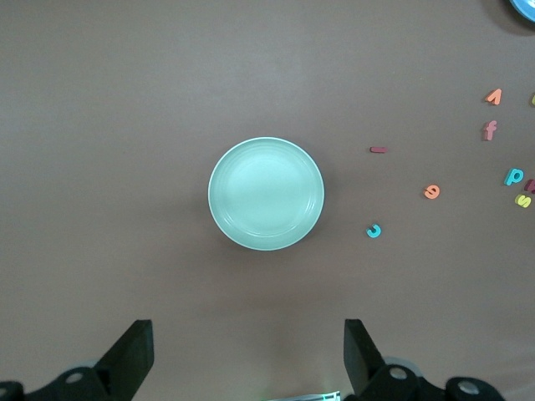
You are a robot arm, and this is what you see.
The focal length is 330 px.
how wide the plate seen at (266, 192) is?
Options: 28.9 cm | 19.8 cm
19.8 cm
